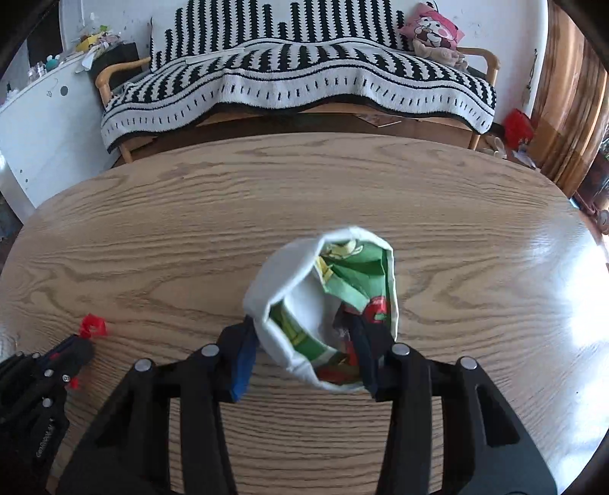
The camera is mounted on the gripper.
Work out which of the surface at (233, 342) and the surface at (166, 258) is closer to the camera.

surface at (233, 342)

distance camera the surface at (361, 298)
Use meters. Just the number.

0.105

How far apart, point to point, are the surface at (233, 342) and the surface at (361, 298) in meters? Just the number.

0.060

